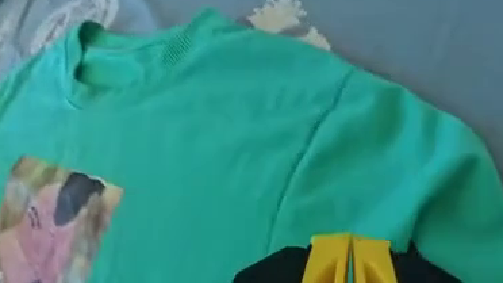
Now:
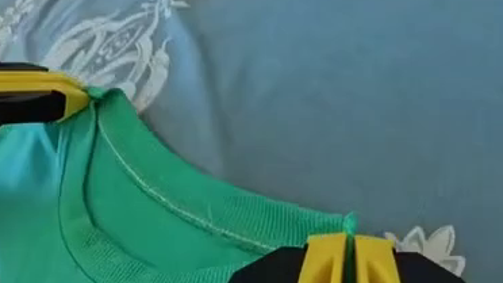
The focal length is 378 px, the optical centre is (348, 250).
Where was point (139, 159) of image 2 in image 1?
[110, 44]
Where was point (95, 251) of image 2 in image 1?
[90, 98]
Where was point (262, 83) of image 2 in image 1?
out of view
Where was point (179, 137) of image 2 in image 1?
[132, 26]
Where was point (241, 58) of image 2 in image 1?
out of view
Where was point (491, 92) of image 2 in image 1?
out of view
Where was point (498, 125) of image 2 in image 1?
out of view
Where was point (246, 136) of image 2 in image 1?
[171, 5]
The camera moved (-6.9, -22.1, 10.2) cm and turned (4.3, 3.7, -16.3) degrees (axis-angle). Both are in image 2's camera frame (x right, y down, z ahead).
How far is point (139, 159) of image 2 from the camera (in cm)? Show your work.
Same point in image 1: (110, 44)
Lens distortion: too large to triangulate
Depth ≈ 26.5 cm
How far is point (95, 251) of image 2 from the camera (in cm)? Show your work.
Same point in image 1: (90, 98)
Lens distortion: too large to triangulate
Depth ≈ 24.2 cm
